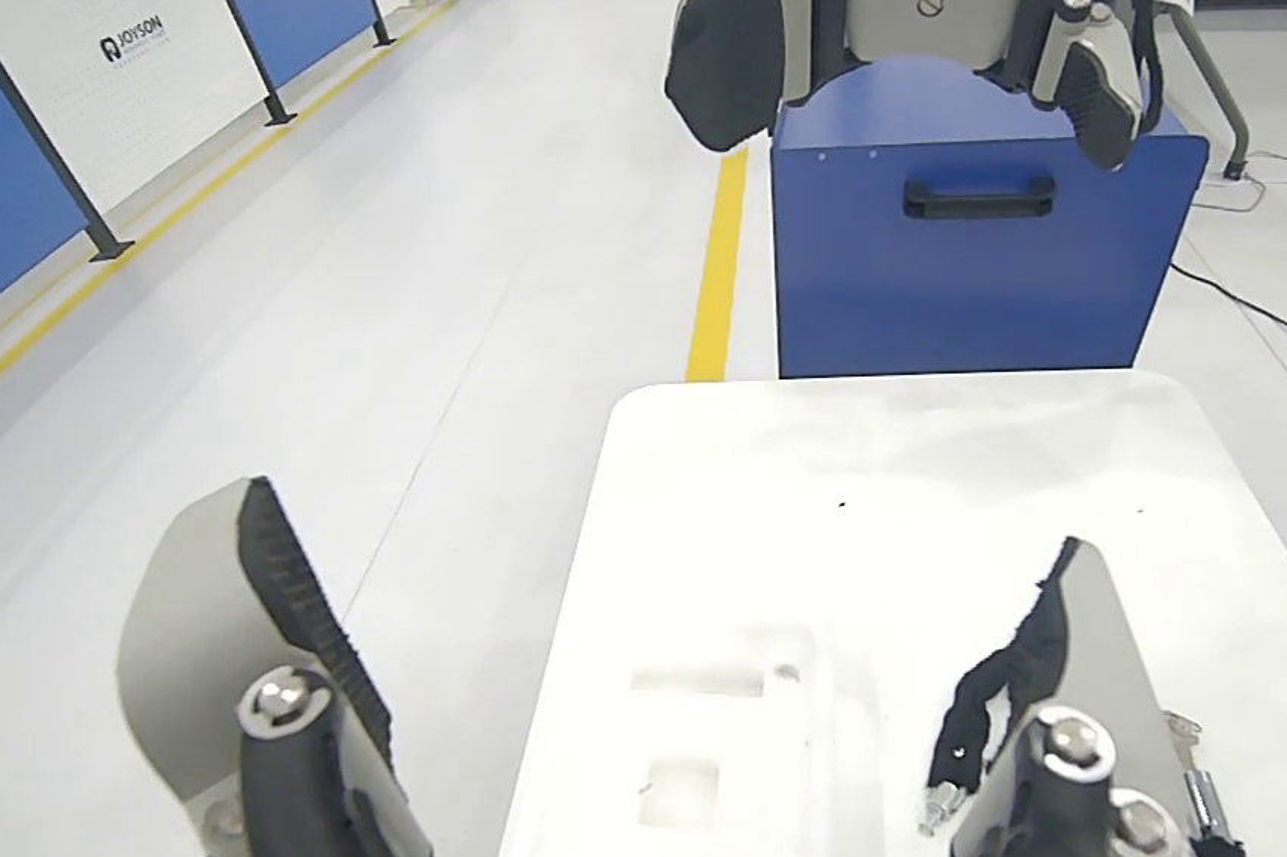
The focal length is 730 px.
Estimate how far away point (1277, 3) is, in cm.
322.1
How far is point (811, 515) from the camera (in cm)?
66.1
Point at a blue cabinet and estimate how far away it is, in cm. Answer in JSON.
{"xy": [966, 255], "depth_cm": 74.0}
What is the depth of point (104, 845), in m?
1.142
